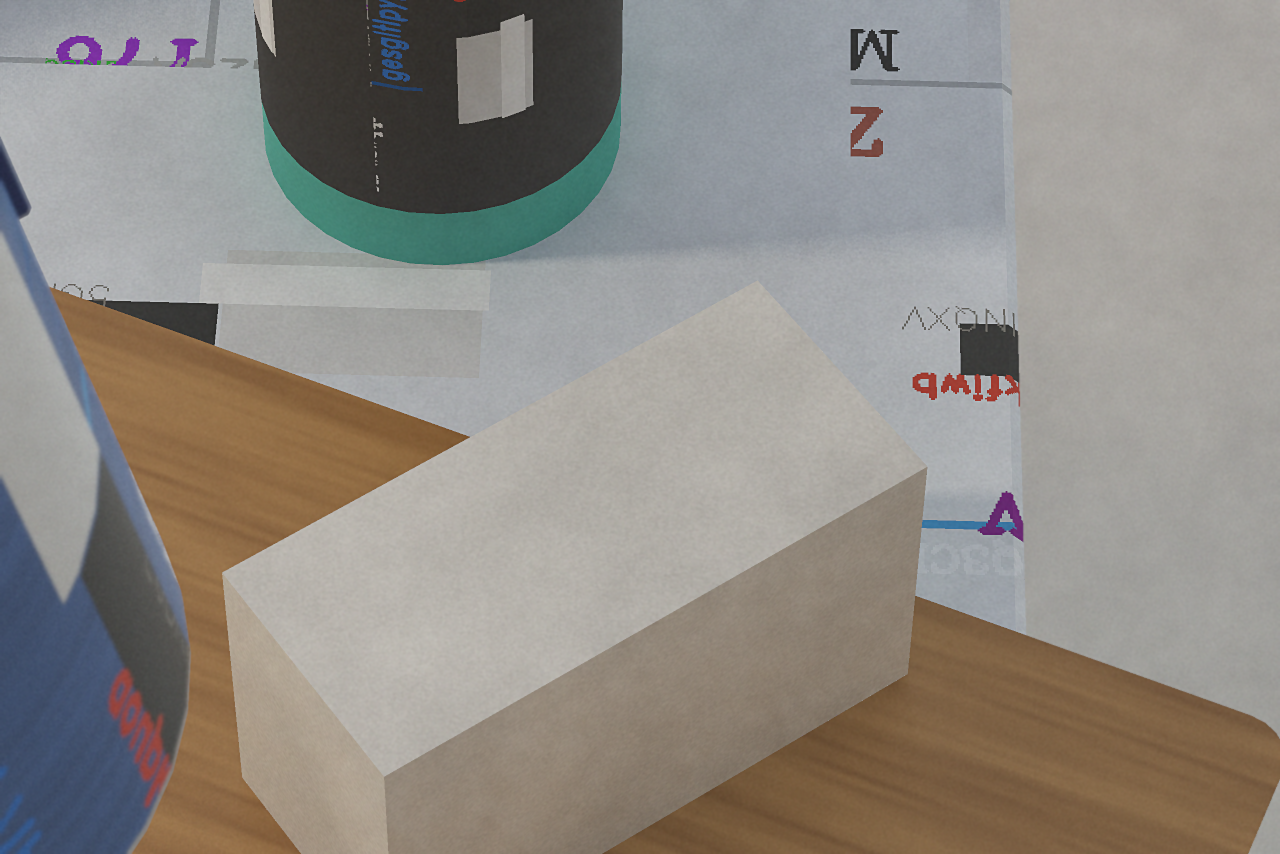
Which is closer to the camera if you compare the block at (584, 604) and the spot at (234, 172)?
The block at (584, 604)

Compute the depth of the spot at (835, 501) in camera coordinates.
806 mm

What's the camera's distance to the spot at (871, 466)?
811 mm

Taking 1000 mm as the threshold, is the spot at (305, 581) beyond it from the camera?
No

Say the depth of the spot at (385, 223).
906 mm

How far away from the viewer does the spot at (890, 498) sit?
811 mm

